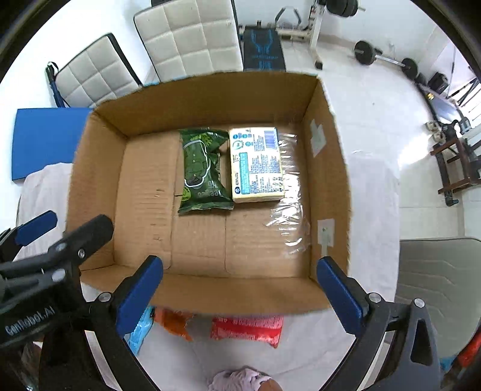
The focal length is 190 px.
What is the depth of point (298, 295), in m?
0.175
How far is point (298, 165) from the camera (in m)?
0.260
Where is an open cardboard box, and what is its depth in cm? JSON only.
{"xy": [90, 180], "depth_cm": 21.8}
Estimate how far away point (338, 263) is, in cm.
15.6
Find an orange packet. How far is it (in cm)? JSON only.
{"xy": [174, 323], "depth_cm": 21.9}
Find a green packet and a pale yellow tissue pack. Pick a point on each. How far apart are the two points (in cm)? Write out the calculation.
Green packet: pixel (203, 171), depth ≈ 22.8 cm
Pale yellow tissue pack: pixel (255, 164), depth ≈ 21.5 cm
Difference across the image ≈ 6.5 cm
Depth difference = 22.8 - 21.5 = 1.3 cm
Distance = √(difference across the image² + depth difference²) = √(6.5² + 1.3²) = 6.6 cm
